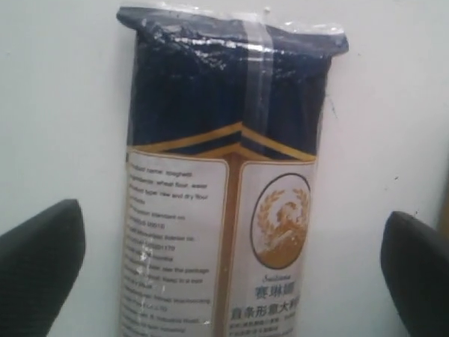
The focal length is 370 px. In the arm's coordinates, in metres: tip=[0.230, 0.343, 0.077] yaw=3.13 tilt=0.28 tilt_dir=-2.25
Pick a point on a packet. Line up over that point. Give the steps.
Packet: at (224, 165)
Going straight down, the gripper lands at: (224, 210)
Error right in the image ~ 0.000 m
Error up in the image ~ 0.018 m
Image right, in the arm's axes = (cos(yaw), sin(yaw)) = (cos(3.13), sin(3.13)) = (-1.000, 0.012)
Image up, in the arm's axes = (-sin(yaw), cos(yaw)) = (-0.012, -1.000)
Move = error right * image right + error up * image up = 0.000 * (-1.000, 0.012) + 0.018 * (-0.012, -1.000) = (0.000, -0.018) m
New position = tip + move = (0.230, 0.343) + (0.000, -0.018) = (0.230, 0.325) m
Length of the move = sqrt(0.000**2 + (-0.018)**2) = 0.018 m
Lined up before moving (within 0.02 m)? 0.018 < 0.02, so yes
